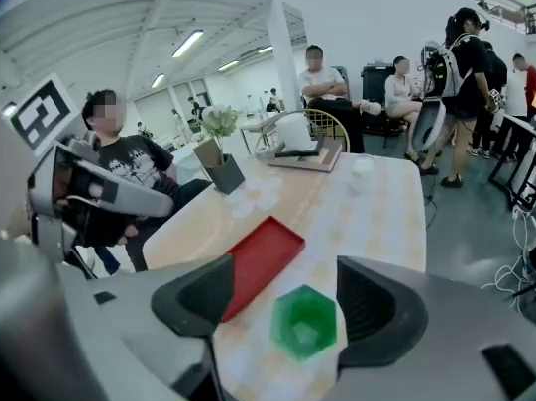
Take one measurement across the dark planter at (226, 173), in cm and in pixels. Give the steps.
True size ≈ 8.8 cm
Opposite edges: (213, 181), (238, 167)
Apparent size = sqrt((238 - 213)^2 + (181 - 167)^2) = 29 px
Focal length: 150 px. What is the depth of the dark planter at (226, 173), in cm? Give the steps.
Depth = focal length * true size / apparent size = 150 * 8.8 / 29 = 45.5 cm
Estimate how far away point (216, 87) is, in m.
4.29
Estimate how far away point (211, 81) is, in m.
4.14
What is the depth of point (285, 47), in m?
1.83
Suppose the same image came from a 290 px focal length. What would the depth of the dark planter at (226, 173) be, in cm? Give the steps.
Depth = focal length * true size / apparent size = 290 * 8.8 / 29 = 88.0 cm
